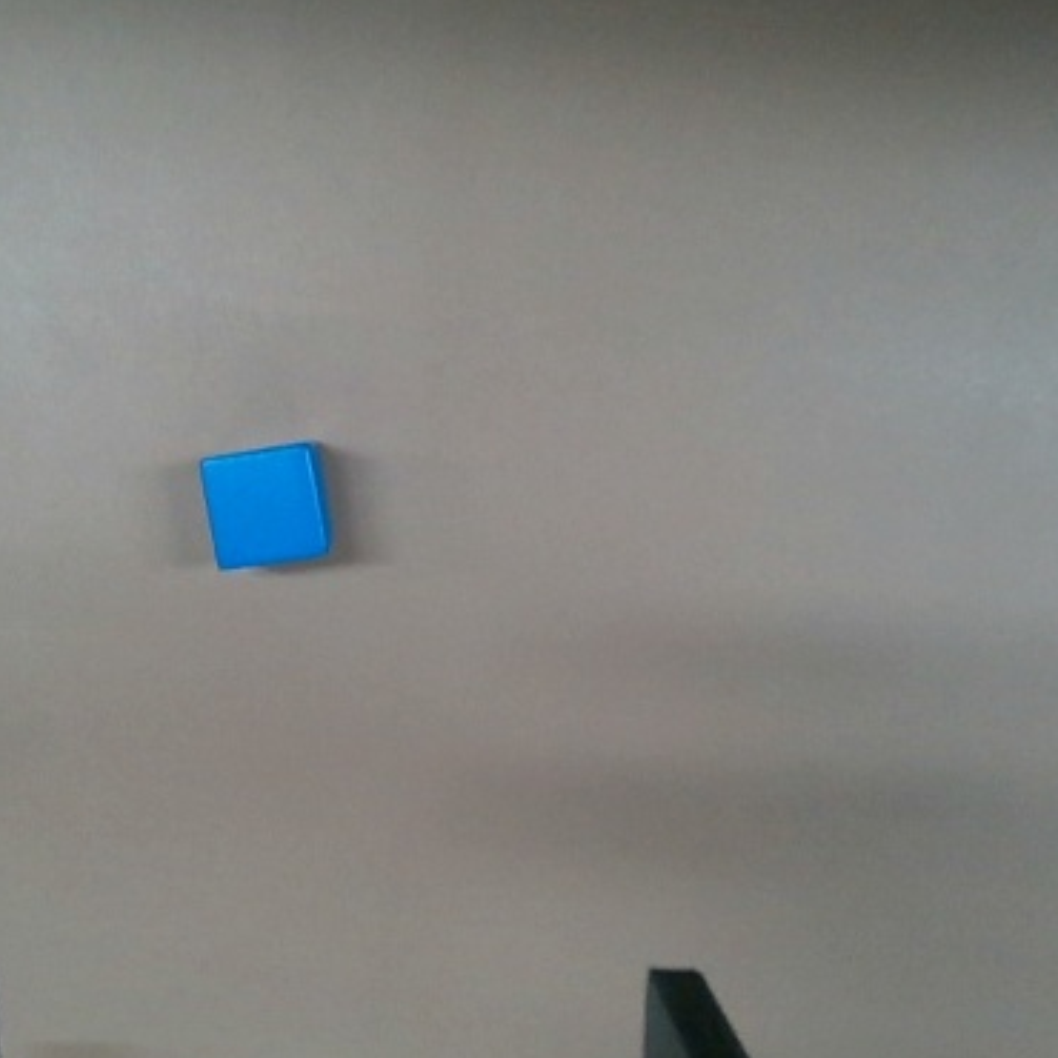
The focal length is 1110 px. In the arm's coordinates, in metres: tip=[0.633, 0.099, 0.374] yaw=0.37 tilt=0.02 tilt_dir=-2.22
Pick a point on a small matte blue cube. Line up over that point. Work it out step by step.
Small matte blue cube: pixel (267, 496)
Going straight down, the gripper lands at: (388, 617)
Error right in the picture ~ -0.050 m
Error up in the picture ~ 0.061 m
Picture right, in the arm's axes = (cos(yaw), sin(yaw)) = (cos(0.37), sin(0.37)) = (0.932, 0.362)
Picture up, in the arm's axes = (-sin(yaw), cos(yaw)) = (-0.362, 0.932)
Move = error right * picture right + error up * picture up = -0.050 * (0.932, 0.362) + 0.061 * (-0.362, 0.932) = (-0.069, 0.039) m
Goal = tip + move = (0.633, 0.099) + (-0.069, 0.039) = (0.564, 0.138) m
Distance to move = sqrt((-0.069)**2 + 0.039**2) = 0.079 m
Lined up before the move (within 0.02 m)? 0.079 >= 0.02, so no
